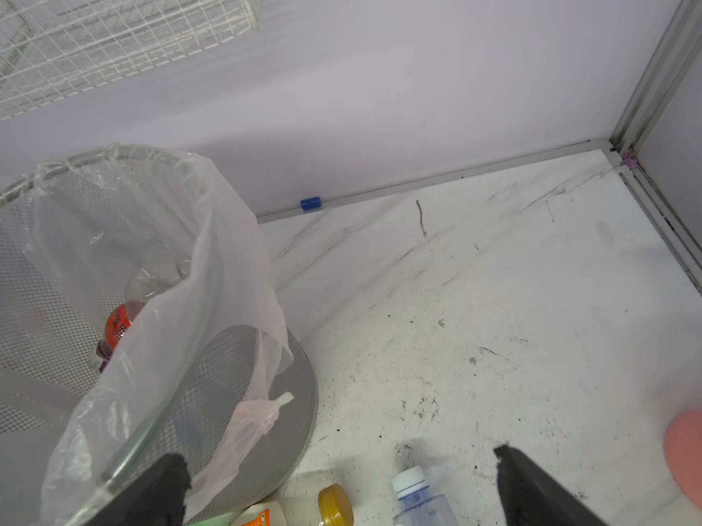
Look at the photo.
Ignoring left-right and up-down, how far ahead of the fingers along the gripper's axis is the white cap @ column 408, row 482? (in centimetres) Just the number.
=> 13.6
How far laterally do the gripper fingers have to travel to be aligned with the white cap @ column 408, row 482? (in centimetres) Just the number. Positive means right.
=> 7.1
